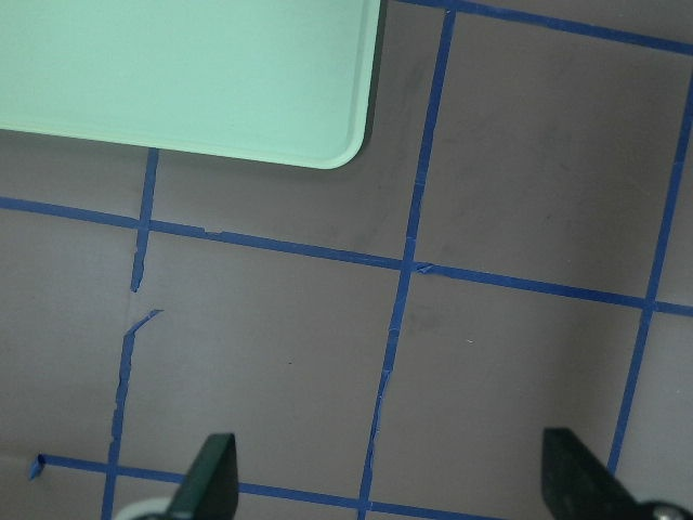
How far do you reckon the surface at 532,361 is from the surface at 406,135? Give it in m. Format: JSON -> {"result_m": 0.246}
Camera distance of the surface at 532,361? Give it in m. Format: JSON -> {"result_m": 0.484}
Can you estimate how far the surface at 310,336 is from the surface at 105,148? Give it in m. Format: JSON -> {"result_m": 0.251}
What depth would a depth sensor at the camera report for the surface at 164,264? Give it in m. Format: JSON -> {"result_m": 0.463}
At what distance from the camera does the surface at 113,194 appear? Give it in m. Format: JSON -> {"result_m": 0.455}
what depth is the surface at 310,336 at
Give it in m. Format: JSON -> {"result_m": 0.474}
